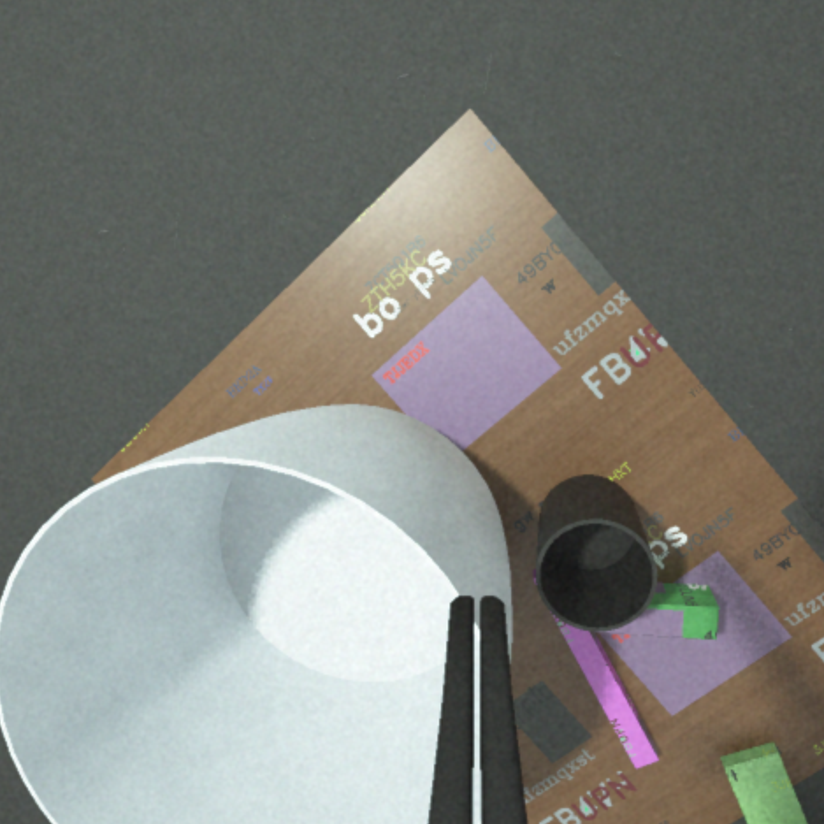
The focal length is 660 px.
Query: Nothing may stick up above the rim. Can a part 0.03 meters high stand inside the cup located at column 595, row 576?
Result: yes
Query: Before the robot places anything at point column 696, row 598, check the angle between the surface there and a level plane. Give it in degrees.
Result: 89
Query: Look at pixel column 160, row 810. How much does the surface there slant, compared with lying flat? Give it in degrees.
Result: 89
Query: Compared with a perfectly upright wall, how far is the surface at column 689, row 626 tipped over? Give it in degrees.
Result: 90
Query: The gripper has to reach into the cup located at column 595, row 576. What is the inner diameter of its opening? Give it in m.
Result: 0.05
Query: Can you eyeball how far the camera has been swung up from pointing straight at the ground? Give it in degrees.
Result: 17
